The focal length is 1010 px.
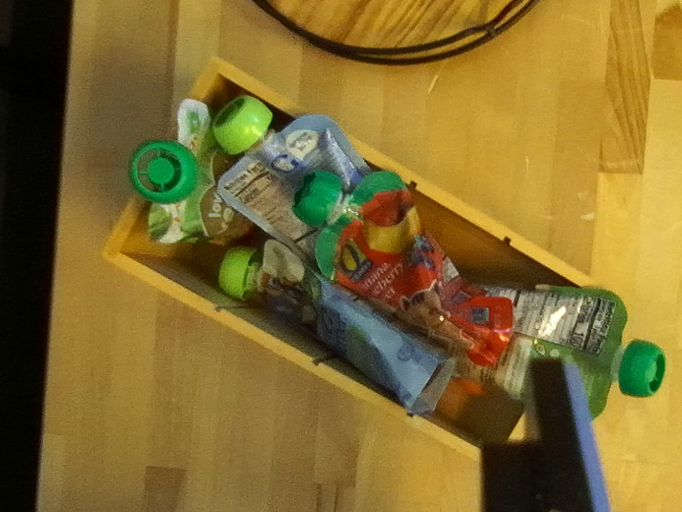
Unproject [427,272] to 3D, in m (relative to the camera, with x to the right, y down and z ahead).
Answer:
(0.048, 0.009, 0.547)

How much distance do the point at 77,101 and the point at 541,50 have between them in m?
0.311

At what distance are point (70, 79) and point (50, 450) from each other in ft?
0.820

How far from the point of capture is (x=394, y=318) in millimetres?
574

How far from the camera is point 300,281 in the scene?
1.969 ft

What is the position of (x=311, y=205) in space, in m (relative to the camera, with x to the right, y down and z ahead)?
(-0.015, -0.027, 0.560)

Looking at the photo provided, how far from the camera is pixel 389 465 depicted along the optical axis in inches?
25.69

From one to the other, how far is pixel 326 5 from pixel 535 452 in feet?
1.816

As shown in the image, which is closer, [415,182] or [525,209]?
[415,182]

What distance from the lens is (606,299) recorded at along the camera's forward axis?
22.45 inches

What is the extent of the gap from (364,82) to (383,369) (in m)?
0.200

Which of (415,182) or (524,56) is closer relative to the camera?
(415,182)

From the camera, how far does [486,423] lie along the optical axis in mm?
627

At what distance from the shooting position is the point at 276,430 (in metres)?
0.669

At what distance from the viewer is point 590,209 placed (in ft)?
2.076

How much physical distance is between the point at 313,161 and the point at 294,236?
48 mm

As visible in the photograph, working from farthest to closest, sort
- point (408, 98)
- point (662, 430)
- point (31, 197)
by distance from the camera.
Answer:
point (31, 197), point (408, 98), point (662, 430)

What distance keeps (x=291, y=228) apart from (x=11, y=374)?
17.48 inches

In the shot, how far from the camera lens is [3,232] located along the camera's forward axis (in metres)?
0.918

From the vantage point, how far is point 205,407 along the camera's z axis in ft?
2.228

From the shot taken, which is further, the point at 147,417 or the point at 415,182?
the point at 147,417

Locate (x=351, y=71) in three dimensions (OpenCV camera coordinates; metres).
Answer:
(0.008, -0.120, 0.667)

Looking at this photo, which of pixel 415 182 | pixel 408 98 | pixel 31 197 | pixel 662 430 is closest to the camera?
pixel 415 182
